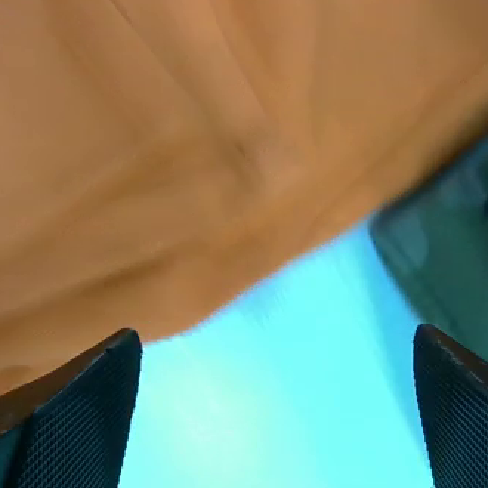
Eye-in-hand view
**Quick one: is the orange cloth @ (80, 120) leftward of the tool tip?**
yes

**How far to go forward till I'm level with the orange cloth? Reply in plain English.**
The gripper's remaining advance to be level with the orange cloth is 5.1 inches.

